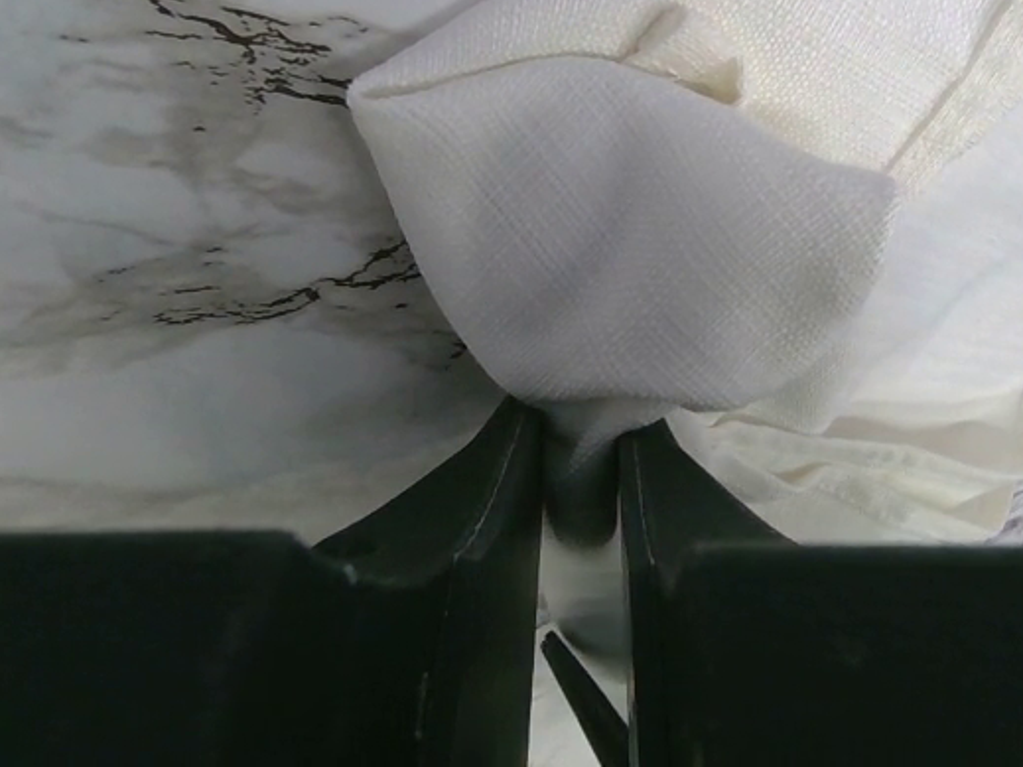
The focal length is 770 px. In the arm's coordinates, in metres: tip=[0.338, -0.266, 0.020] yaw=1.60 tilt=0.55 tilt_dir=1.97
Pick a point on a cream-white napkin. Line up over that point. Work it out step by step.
Cream-white napkin: pixel (651, 215)
Where the gripper would land: (565, 376)
Gap right in the picture ≈ 0.009 m
Gap up in the picture ≈ 0.043 m
Picture right, in the arm's axes = (cos(yaw), sin(yaw)) = (cos(1.60), sin(1.60)) = (-0.029, 1.000)
Picture up, in the arm's axes = (-sin(yaw), cos(yaw)) = (-1.000, -0.029)
Move = gap right * picture right + gap up * picture up = 0.009 * (-0.029, 1.000) + 0.043 * (-1.000, -0.029) = (-0.043, 0.008) m
Target = tip + move = (0.338, -0.266) + (-0.043, 0.008) = (0.295, -0.258) m
Length of the move = sqrt((-0.043)^2 + 0.008^2) = 0.044 m
Lined up already (within 0.02 m)? 0.044 >= 0.02, so no
